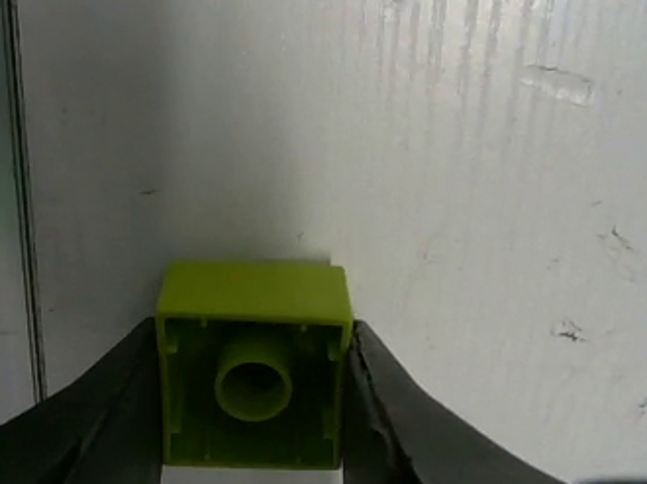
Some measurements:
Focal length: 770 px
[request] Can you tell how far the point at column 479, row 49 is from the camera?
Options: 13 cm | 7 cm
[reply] 13 cm
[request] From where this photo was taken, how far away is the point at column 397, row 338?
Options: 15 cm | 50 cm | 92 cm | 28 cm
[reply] 15 cm
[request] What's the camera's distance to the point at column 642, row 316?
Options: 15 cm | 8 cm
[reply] 15 cm
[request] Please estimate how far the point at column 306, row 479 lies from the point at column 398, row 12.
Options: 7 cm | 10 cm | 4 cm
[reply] 10 cm
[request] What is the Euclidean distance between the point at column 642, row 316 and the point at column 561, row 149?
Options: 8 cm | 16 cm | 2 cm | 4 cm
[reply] 4 cm
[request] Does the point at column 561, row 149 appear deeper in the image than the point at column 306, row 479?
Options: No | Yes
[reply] No
